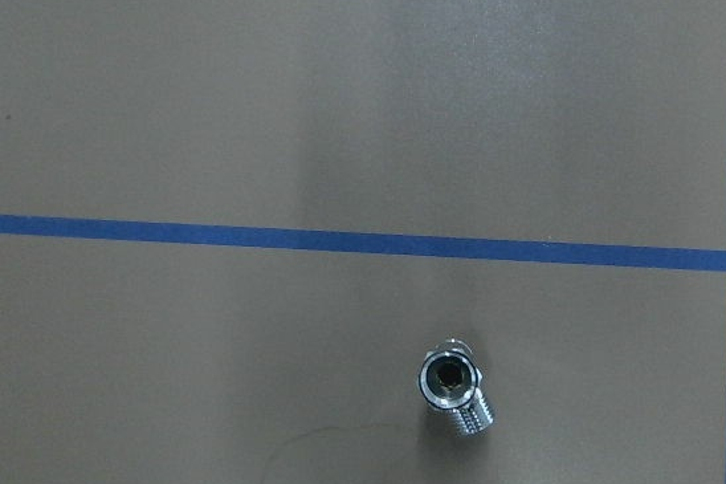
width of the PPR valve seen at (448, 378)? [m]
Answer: 0.025
